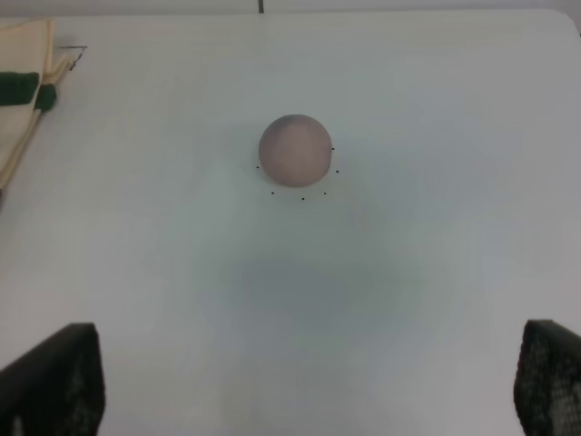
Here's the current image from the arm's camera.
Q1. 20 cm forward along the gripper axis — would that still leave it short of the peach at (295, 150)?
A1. yes

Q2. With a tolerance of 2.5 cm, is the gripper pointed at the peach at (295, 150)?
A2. no

